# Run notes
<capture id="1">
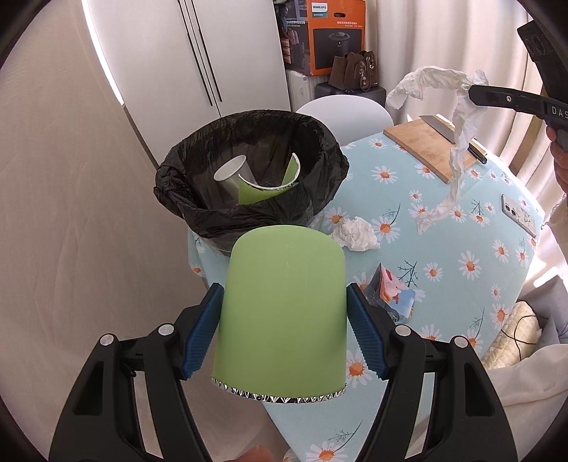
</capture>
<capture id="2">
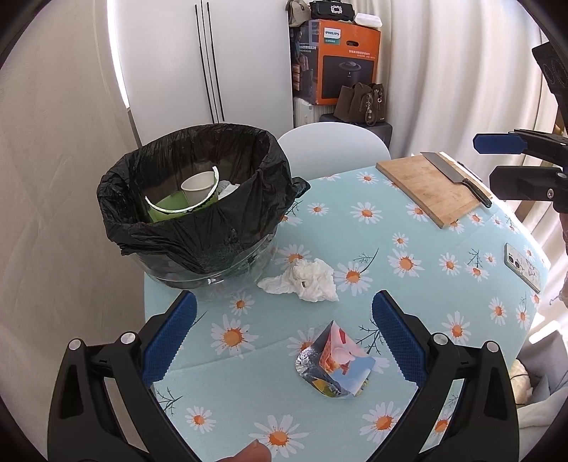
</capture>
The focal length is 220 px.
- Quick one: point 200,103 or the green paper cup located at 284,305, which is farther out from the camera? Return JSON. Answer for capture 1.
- {"answer": "point 200,103"}
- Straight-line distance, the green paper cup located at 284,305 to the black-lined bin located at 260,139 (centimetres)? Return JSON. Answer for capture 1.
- {"answer_cm": 38.1}
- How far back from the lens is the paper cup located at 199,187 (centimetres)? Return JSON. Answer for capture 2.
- {"answer_cm": 32.4}
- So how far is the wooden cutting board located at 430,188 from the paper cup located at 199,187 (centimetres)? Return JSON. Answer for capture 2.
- {"answer_cm": 52.1}
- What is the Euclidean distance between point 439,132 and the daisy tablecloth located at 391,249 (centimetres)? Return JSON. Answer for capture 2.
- {"answer_cm": 96.3}
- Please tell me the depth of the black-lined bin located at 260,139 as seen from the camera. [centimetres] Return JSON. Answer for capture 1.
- {"answer_cm": 40.1}
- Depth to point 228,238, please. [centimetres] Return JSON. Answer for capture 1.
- {"answer_cm": 27.5}
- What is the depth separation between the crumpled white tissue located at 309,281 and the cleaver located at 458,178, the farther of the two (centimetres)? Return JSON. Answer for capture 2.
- {"answer_cm": 19.1}
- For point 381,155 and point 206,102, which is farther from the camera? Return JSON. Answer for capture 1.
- {"answer": "point 206,102"}
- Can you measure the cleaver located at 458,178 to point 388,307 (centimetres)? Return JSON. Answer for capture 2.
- {"answer_cm": 64.1}
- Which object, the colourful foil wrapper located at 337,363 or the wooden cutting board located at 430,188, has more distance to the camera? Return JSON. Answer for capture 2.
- {"answer": "wooden cutting board"}
